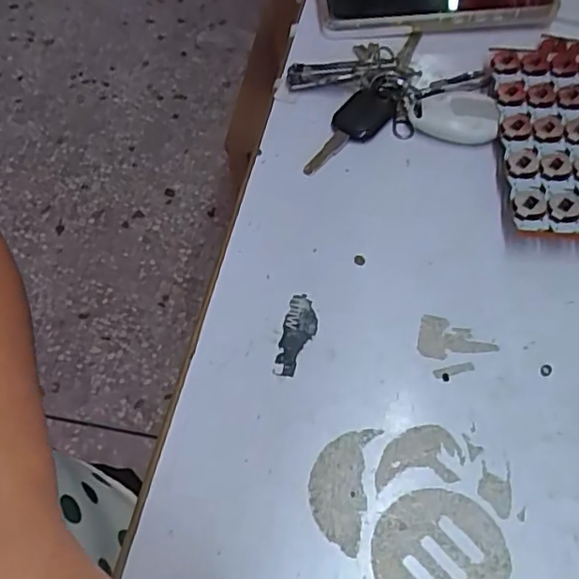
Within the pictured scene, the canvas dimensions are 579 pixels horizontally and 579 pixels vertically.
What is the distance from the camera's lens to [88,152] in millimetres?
1427

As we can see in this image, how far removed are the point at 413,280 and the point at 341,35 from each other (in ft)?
0.67

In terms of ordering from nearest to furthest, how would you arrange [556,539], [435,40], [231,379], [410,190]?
[556,539] < [231,379] < [410,190] < [435,40]

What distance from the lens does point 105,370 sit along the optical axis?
112.6cm

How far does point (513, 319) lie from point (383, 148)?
13.0cm

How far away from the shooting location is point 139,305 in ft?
3.95

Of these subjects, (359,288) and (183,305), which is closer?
(359,288)

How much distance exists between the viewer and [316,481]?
25.9cm

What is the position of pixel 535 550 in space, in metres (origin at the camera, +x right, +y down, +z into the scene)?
(0.099, 0.105, 0.244)

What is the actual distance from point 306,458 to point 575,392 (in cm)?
13.0

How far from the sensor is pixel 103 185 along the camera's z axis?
4.575 feet

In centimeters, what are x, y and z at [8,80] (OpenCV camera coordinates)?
(-74.4, -55.5, 160.5)

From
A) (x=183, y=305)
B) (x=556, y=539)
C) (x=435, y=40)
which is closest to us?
(x=556, y=539)

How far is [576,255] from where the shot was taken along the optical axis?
0.31m

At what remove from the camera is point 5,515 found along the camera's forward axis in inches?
7.22

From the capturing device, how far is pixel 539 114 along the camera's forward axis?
351 mm

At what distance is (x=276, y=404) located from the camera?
279 millimetres

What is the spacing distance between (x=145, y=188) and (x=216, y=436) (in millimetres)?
1166

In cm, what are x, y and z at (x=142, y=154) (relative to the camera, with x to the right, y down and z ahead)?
(-34.6, -31.9, 142.7)

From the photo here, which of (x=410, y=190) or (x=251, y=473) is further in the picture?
(x=410, y=190)

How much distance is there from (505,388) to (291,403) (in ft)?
0.33

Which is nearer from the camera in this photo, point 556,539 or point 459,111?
point 556,539
